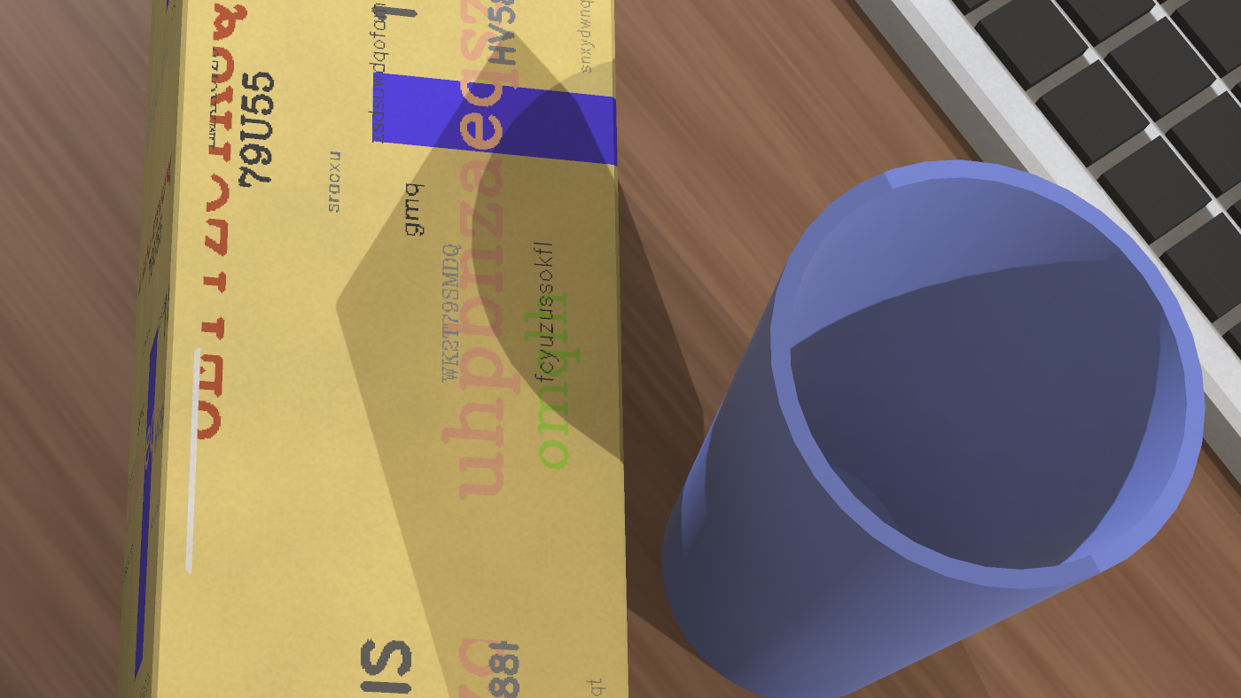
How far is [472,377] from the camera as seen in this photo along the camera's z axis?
450 millimetres

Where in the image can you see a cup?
(940,421)

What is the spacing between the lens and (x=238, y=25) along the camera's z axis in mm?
463

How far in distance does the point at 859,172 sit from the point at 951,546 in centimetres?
8.5

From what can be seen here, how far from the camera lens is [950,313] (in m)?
0.48

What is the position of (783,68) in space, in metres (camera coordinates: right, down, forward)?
(0.032, -0.054, 0.560)

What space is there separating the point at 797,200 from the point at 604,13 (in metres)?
0.08

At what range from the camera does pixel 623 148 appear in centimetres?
54.5

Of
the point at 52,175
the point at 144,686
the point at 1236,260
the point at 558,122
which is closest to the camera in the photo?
the point at 144,686

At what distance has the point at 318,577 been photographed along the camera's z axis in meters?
0.43

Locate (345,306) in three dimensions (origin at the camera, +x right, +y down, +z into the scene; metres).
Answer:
(-0.043, -0.007, 0.449)

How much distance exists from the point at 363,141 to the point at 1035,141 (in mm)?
151

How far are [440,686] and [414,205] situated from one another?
0.259 feet

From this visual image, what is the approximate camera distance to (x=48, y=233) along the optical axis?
0.51m

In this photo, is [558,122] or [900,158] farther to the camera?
[900,158]

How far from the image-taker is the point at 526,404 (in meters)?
0.45

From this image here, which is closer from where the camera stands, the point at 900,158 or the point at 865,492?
the point at 865,492

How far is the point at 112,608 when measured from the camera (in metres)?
0.49
